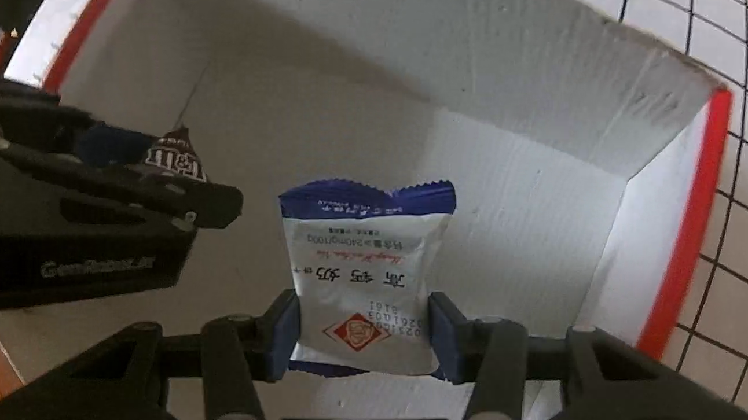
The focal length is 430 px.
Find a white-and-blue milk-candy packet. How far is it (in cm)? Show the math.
Position in the image: (363, 246)
Edge pixels: (367, 186), (367, 370)
Apparent size = 370 - 186 = 184 px
Actual size ≈ 6.0 cm
Depth = focal length × actual size / apparent size = 430 × 6.0 / 184 = 14.0 cm
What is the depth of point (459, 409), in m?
0.19
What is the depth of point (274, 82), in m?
0.26
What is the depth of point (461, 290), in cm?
20.4
